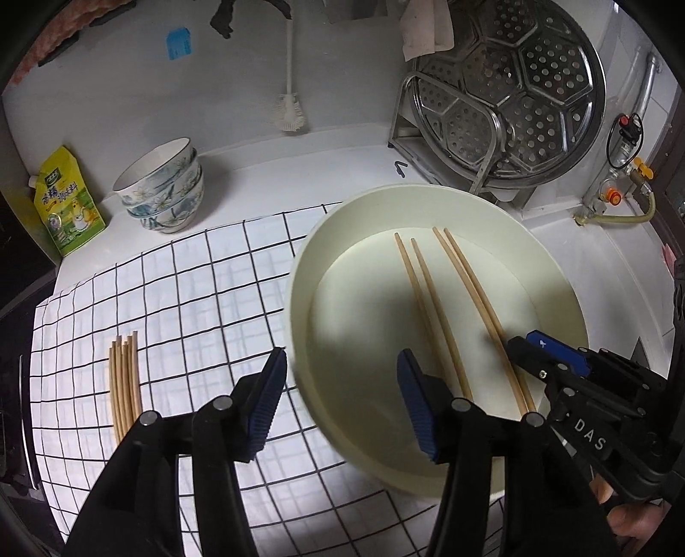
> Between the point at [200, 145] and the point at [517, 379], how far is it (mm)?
520mm.
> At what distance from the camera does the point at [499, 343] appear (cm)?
22.5cm.
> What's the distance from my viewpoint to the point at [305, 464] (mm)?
185mm.
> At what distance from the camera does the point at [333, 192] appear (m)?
0.362m.
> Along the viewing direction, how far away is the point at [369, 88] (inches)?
13.6in.
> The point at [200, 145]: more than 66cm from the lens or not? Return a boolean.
False
